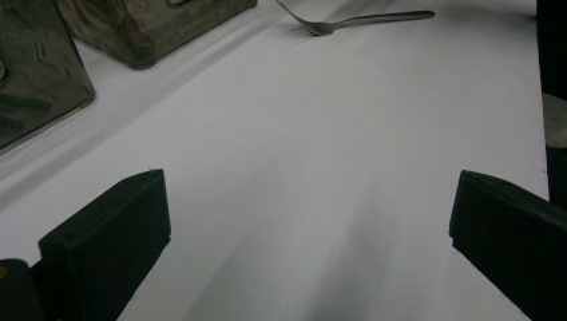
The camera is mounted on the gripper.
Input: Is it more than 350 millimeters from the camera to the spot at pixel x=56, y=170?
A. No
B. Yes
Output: A
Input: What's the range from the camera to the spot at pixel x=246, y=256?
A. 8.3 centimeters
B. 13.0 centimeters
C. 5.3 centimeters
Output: B
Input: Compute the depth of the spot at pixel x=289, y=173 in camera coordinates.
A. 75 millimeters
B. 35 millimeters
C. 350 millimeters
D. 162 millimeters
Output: D
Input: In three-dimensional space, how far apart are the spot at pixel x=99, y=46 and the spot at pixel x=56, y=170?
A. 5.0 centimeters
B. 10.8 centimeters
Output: B
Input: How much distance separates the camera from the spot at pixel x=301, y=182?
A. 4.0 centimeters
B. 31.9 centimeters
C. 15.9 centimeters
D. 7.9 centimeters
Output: C
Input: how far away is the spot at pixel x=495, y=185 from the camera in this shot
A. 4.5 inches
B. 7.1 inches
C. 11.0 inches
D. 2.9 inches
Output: D
